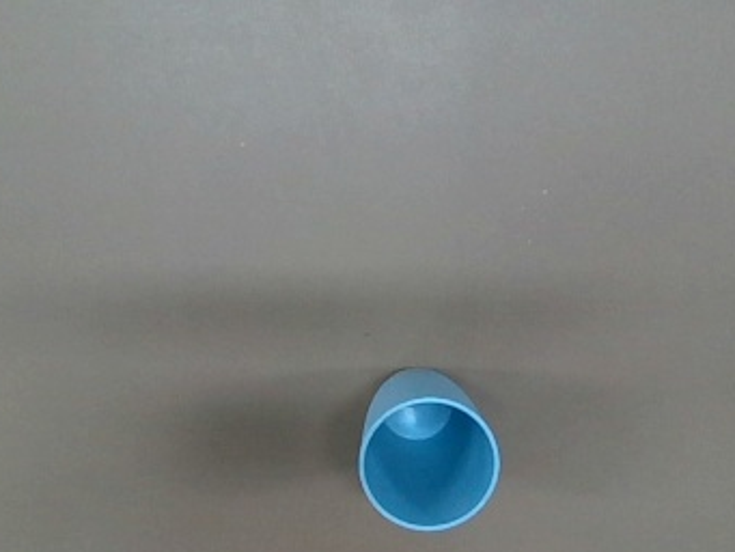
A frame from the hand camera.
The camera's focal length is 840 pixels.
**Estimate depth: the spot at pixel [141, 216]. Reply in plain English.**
The distance between the lens and the spot at pixel [141, 216] is 53.8 centimeters.

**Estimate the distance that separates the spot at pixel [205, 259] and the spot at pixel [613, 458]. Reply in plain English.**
The distance of the spot at pixel [205, 259] from the spot at pixel [613, 458] is about 31.2 centimeters.

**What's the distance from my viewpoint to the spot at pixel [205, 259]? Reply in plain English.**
The range from the camera to the spot at pixel [205, 259] is 54.5 centimeters.

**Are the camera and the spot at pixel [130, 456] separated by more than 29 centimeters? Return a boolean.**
True

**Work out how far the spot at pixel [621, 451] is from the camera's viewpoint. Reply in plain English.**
In this image, the depth of the spot at pixel [621, 451] is roughly 58.3 centimeters.

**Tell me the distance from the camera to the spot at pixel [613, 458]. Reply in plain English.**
The spot at pixel [613, 458] is at a depth of 58.3 centimeters.

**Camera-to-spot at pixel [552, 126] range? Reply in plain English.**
The range from the camera to the spot at pixel [552, 126] is 53.5 centimeters.

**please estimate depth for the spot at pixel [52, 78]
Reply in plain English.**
From the lens, the spot at pixel [52, 78] is about 51.8 centimeters away.

